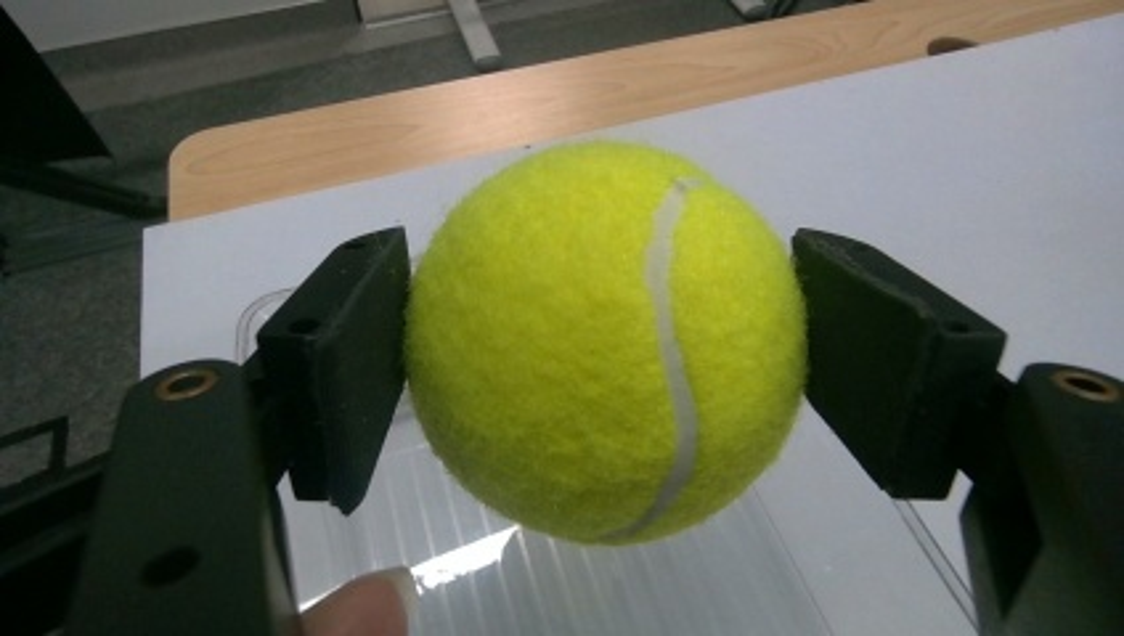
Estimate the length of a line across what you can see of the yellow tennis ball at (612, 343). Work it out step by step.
Real size ≈ 6.7 cm
Endpoints: (406, 343), (804, 343)
Size in pixels = 804 - 406 = 398 px
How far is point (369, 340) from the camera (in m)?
0.09
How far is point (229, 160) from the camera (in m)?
0.35
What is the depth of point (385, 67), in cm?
154.1
